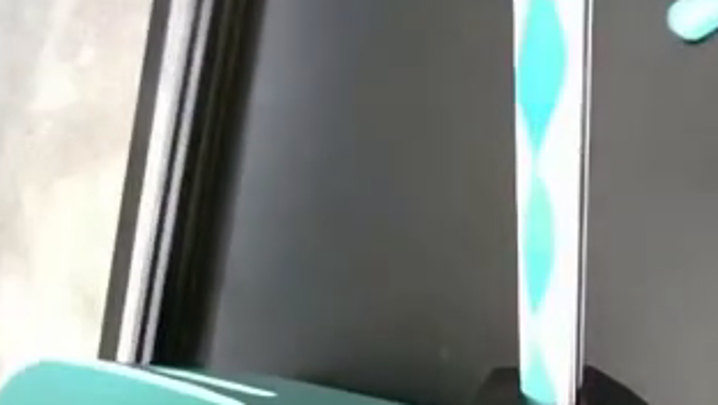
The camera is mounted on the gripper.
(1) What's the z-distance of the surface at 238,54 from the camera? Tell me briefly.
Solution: Depth: 16.8 inches.
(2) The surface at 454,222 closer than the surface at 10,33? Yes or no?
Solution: Yes.
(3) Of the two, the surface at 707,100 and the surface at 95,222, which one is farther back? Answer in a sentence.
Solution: The surface at 95,222 is more distant.
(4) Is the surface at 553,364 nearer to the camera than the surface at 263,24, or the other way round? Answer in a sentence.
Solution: It's the surface at 553,364.
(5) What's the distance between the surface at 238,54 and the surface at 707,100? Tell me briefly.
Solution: Around 10.0 inches, point to point.
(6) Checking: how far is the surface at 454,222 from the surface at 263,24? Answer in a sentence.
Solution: I'd say 6.5 inches.
